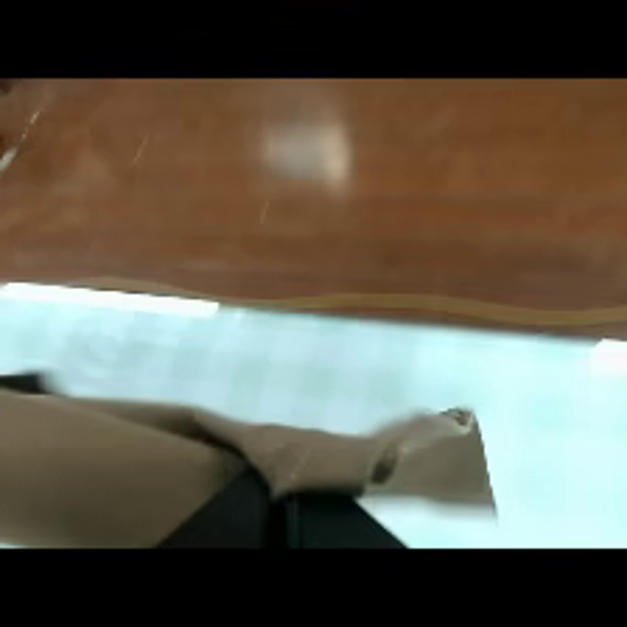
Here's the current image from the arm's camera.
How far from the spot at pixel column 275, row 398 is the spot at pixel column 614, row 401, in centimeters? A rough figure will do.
32 cm
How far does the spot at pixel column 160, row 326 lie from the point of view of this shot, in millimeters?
753 mm
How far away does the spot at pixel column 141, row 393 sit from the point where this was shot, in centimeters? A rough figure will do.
71 cm
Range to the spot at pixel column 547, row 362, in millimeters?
614 mm
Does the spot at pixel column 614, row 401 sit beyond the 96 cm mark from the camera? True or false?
false
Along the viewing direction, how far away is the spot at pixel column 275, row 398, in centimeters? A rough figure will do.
68 cm
